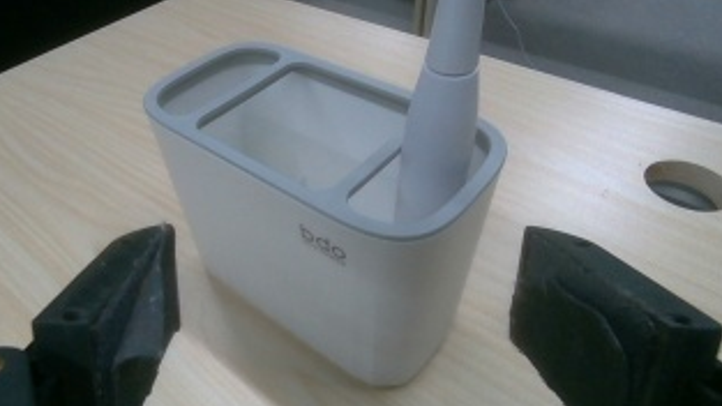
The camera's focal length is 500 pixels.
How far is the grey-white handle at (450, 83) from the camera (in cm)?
15.0
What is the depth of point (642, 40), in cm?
155.8
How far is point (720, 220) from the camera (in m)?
0.297
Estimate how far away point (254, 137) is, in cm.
25.8
